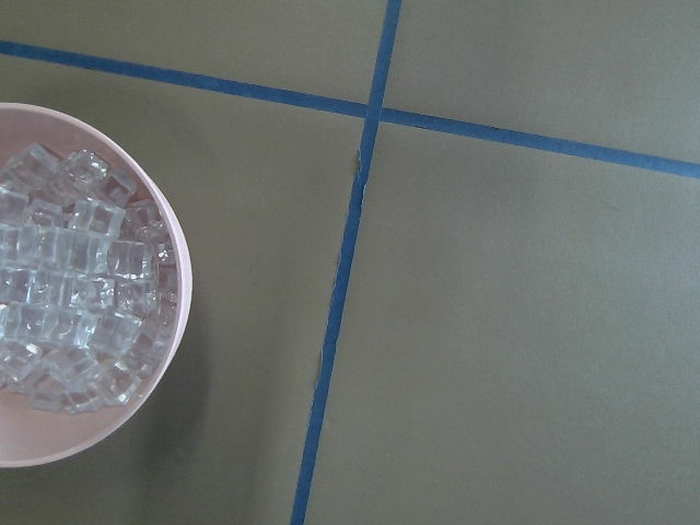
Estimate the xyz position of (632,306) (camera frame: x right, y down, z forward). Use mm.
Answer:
(205, 34, 369)

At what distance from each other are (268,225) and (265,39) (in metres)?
0.14

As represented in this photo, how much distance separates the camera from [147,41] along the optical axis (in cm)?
37.1

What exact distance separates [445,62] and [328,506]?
336mm

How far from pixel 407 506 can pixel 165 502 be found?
0.584ft

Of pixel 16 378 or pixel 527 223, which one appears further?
pixel 527 223

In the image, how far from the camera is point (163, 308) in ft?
1.05

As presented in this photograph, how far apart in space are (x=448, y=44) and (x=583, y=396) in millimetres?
275

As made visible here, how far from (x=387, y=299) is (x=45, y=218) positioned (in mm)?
233

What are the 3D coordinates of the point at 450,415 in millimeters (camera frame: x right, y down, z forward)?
(72, 113, 370)

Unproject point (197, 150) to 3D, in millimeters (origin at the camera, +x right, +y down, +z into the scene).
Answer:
(-113, -81, 370)

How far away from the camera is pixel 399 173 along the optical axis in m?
0.37

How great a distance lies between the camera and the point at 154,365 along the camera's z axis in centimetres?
31.4

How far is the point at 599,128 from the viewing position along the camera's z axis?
1.206 ft

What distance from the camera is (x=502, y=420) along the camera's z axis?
1.212ft

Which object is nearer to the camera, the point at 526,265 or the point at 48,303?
the point at 48,303

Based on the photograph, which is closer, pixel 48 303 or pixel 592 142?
pixel 48 303

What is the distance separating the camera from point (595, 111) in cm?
36.7

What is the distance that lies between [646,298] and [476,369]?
135mm

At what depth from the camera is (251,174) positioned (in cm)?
37.0

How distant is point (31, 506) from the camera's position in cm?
37.3
